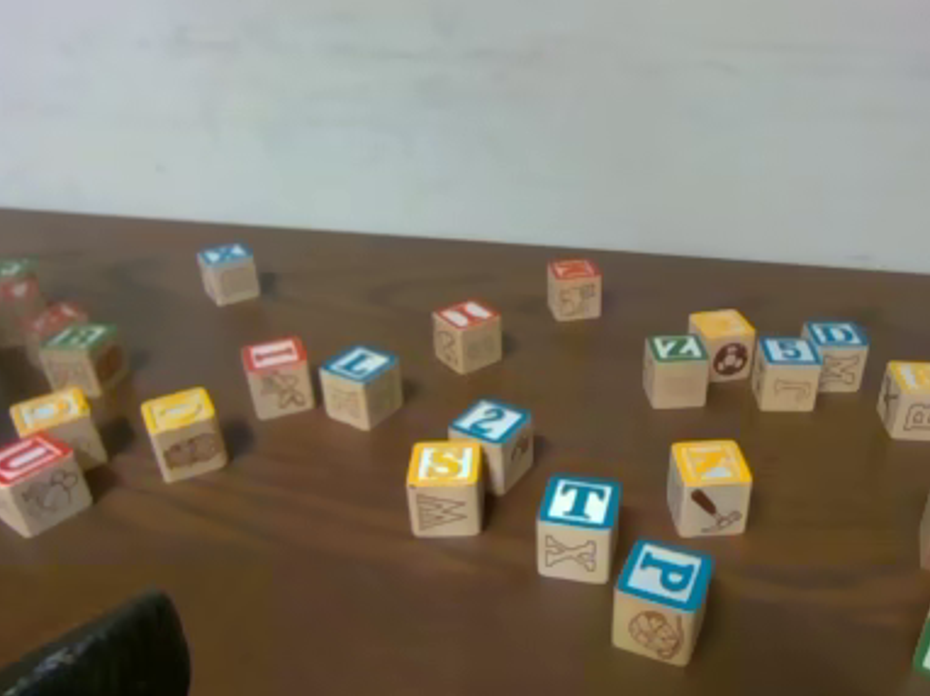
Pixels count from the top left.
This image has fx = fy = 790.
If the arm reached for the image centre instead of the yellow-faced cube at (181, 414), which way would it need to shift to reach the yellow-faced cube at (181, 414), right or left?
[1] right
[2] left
[2] left
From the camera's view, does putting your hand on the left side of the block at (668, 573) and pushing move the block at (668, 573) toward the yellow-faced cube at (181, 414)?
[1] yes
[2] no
[2] no
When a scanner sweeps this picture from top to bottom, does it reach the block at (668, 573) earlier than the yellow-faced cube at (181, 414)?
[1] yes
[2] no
[2] no
